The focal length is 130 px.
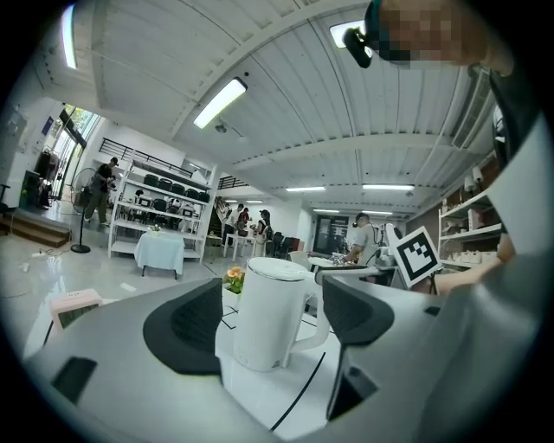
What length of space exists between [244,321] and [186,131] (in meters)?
3.458

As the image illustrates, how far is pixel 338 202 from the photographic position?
4.964 m

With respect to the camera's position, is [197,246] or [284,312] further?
[197,246]

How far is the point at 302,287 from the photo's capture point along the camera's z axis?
21.9cm

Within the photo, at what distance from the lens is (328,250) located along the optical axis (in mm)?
5054

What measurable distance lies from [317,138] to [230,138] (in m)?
1.777

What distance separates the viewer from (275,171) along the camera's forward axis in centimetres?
368.2

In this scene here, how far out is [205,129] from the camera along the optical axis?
7.182 feet

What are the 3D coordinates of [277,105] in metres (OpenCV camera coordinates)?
(0.031, -1.630, 1.558)

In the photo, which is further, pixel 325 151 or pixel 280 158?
pixel 280 158

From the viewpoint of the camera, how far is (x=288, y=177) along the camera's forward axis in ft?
12.809

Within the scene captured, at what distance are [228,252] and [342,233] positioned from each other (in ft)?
14.463

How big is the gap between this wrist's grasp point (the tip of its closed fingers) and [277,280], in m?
0.111

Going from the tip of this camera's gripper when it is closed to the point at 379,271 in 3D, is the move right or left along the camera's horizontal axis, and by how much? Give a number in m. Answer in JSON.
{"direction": "right", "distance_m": 0.139}

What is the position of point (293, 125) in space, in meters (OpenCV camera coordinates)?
(0.293, -1.540, 1.890)

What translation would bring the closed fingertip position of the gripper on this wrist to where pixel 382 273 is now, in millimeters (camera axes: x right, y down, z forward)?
(141, 25, 34)

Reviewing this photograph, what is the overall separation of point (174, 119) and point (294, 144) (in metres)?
2.503

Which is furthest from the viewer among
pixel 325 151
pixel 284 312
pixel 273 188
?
pixel 273 188

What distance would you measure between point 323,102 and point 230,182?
473.5 cm

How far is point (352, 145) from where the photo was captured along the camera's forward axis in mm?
1830

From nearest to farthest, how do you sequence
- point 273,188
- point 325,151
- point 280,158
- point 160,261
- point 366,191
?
point 160,261
point 325,151
point 280,158
point 366,191
point 273,188

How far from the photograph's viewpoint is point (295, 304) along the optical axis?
0.687ft

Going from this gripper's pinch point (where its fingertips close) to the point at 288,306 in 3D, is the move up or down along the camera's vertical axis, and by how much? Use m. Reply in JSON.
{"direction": "down", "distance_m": 0.104}

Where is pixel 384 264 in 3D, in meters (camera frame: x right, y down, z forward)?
(0.158, 0.068, 0.151)

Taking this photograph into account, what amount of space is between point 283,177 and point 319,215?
2.470 metres

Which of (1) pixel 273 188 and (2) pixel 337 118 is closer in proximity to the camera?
(2) pixel 337 118

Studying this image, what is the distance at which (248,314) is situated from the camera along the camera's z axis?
210mm
